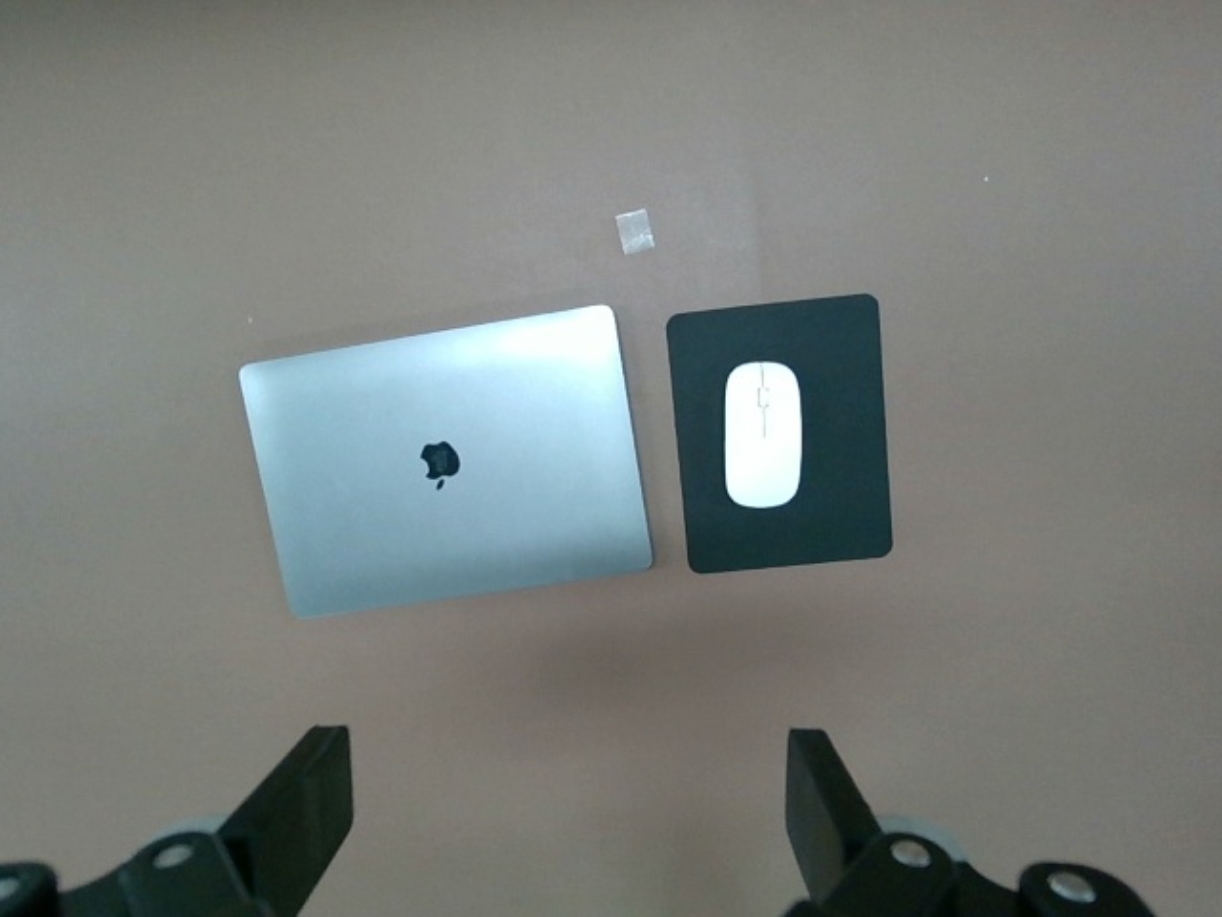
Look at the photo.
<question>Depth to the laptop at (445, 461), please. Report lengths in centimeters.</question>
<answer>Depth: 58.2 cm.</answer>
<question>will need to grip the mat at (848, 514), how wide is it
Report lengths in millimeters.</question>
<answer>162 mm wide.</answer>
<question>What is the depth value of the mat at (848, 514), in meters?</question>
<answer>Around 0.586 m.</answer>
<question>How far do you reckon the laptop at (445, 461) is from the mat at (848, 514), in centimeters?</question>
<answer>32.1 cm or so.</answer>
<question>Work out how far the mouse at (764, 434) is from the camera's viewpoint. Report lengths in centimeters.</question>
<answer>I'd estimate 58.0 cm.</answer>
